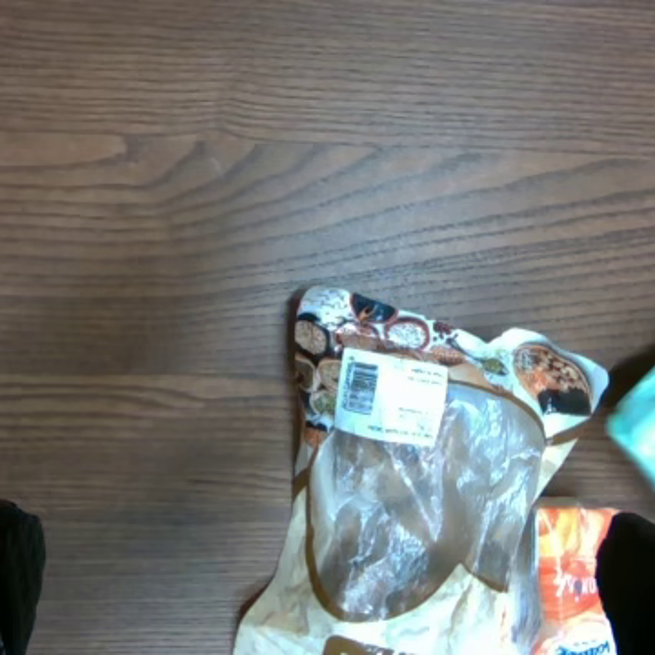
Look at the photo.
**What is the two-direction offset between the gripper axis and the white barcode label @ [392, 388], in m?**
Right 0.035 m / down 0.071 m.

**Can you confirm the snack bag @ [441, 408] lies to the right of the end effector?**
Yes.

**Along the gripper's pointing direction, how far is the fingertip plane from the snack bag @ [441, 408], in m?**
0.157 m.

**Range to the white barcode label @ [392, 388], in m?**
0.270 m.

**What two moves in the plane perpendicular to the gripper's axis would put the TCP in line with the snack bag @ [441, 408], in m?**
Right 0.058 m / down 0.079 m.

